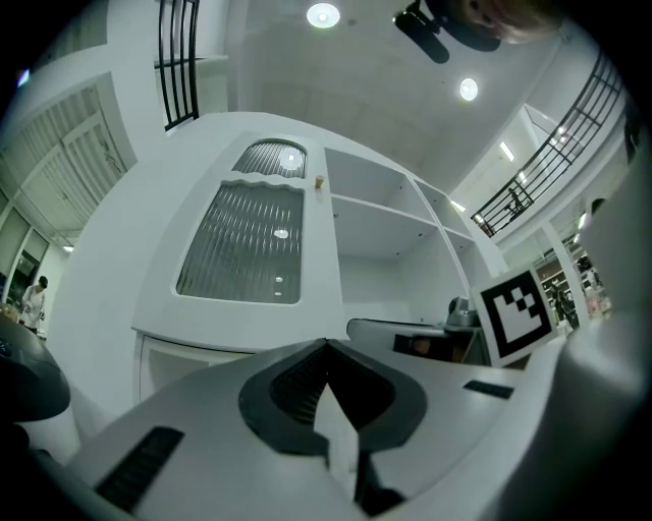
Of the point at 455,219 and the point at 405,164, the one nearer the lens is the point at 455,219.
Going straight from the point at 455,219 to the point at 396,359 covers 849 mm.
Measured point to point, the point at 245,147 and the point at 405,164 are 5400 mm apart.
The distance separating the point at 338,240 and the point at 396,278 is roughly 301 mm.
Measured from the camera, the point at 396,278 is 598 mm away.
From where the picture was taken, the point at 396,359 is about 71 mm away.
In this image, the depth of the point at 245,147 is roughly 360 mm.
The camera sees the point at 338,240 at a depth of 502 mm.
